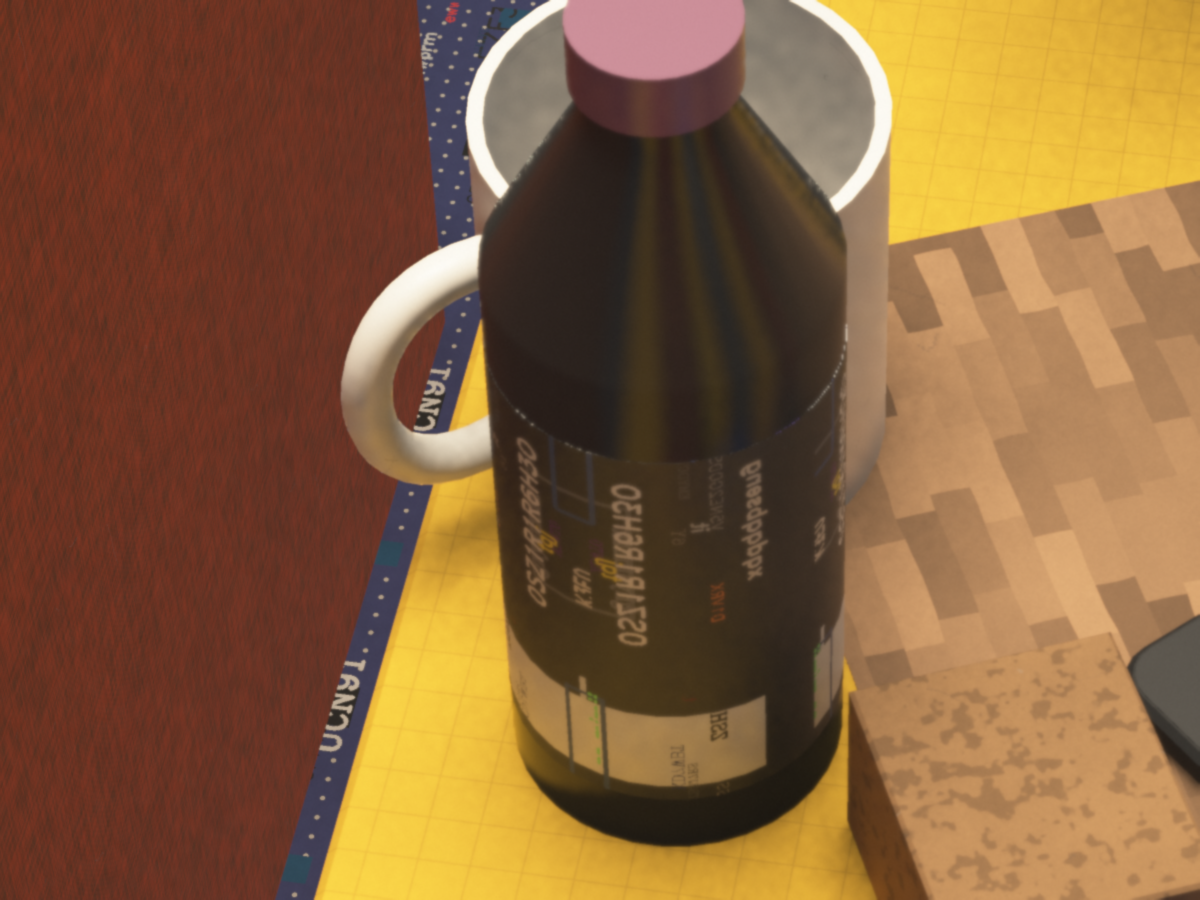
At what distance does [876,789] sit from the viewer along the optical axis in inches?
31.76

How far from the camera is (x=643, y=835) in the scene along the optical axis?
840 millimetres

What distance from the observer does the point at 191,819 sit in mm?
1795

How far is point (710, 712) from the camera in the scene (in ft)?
2.661

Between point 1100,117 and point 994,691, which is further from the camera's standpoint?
point 1100,117

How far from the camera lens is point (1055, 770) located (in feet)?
2.619

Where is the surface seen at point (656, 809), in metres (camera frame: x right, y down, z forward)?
(0.011, 0.068, 0.833)

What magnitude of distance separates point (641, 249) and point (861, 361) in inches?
5.60

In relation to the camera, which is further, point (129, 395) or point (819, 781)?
point (129, 395)

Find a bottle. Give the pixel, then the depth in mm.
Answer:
[668,438], 754 mm

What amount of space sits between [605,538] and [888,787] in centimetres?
7.2

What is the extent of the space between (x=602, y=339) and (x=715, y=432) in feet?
0.089

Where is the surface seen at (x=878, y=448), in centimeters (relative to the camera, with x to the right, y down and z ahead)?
(5.7, 0.0, 90.3)

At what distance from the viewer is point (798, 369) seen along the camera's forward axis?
29.76 inches

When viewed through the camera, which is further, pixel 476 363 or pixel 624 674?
pixel 476 363

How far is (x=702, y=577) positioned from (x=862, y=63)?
12.7 cm

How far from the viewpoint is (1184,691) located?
85.1 cm

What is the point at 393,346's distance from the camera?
33.09 inches
